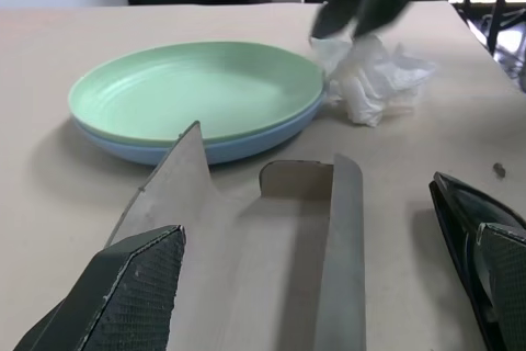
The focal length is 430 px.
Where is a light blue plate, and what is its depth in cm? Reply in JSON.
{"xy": [235, 149], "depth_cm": 25.1}
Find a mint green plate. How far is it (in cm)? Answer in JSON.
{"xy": [242, 89], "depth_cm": 35.6}
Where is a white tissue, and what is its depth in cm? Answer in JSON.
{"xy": [374, 79], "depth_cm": 30.8}
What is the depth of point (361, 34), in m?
0.30
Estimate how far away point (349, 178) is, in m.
0.20
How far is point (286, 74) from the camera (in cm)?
35.2
